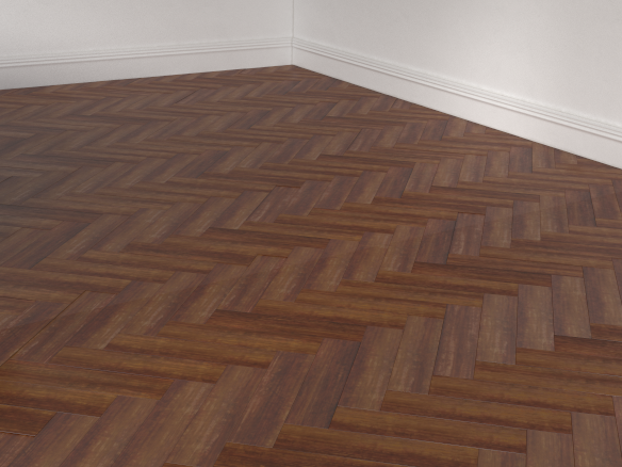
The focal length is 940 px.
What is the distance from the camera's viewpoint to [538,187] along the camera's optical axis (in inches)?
200

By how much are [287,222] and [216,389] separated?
1.58 metres

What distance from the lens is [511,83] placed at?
613 cm

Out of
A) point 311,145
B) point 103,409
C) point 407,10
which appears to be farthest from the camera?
point 407,10

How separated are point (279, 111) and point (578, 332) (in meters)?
3.64

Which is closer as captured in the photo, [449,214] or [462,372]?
[462,372]

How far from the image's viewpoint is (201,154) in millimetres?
5565

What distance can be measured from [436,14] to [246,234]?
9.98 ft

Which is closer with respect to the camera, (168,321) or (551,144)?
(168,321)

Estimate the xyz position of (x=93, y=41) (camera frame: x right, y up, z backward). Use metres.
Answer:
(-1.69, 1.50, -7.38)

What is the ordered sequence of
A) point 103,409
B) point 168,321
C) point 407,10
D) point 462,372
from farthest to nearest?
point 407,10 > point 168,321 > point 462,372 > point 103,409

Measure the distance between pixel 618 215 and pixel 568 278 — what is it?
3.08ft

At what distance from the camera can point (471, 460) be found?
8.72 feet

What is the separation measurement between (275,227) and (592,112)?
7.59 ft

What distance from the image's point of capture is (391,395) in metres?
2.99

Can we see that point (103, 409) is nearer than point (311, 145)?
Yes

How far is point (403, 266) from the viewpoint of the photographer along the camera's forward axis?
13.1 feet

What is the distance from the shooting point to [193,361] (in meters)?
3.18

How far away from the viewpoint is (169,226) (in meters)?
4.39

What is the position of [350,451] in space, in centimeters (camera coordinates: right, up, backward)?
(11, -62, -269)

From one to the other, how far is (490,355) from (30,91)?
4.91 meters

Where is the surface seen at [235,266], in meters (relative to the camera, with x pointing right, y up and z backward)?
(-0.31, -0.13, -3.96)

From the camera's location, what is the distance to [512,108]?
6.12 meters
